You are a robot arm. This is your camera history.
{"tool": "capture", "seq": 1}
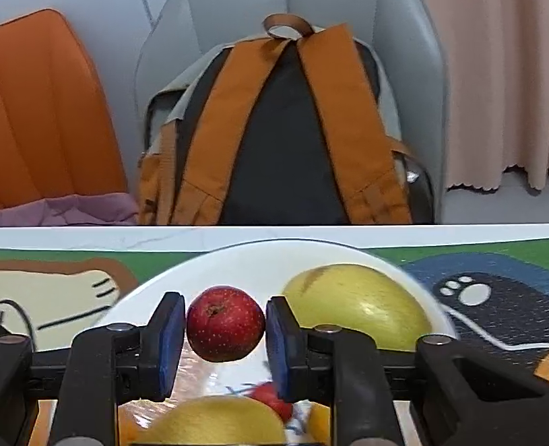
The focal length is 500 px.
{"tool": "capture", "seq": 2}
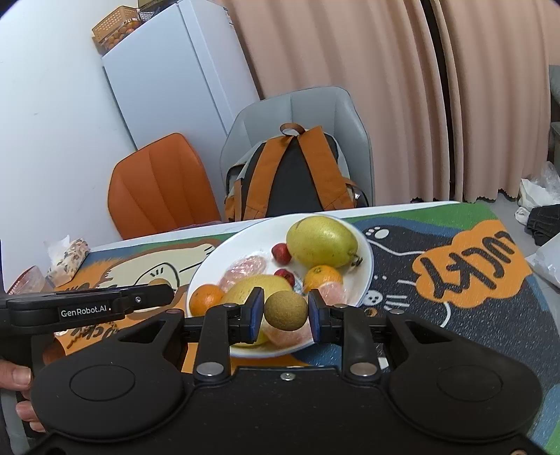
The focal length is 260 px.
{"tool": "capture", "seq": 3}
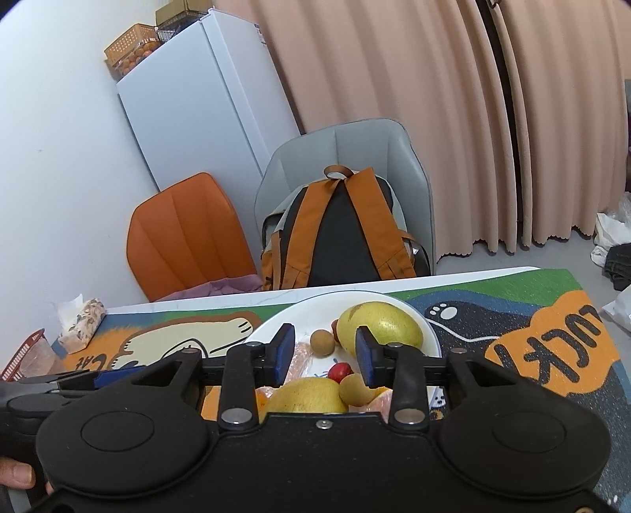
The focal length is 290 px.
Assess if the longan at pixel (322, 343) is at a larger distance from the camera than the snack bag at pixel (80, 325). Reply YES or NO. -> NO
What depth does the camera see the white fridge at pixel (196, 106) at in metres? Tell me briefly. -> It's roughly 0.851 meters from the lens.
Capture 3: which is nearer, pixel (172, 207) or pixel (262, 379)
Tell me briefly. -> Going with pixel (262, 379).
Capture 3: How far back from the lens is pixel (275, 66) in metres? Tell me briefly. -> It's 1.121 meters away.
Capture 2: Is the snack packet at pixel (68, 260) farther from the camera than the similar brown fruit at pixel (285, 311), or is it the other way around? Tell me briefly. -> The snack packet is farther.
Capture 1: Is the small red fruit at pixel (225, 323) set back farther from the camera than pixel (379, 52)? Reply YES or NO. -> NO
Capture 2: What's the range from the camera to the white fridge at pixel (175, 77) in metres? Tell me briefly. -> Close to 0.838 meters.
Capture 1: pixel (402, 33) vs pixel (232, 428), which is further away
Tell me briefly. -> It would be pixel (402, 33).
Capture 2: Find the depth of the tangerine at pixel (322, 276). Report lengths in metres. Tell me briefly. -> About 0.237 meters.
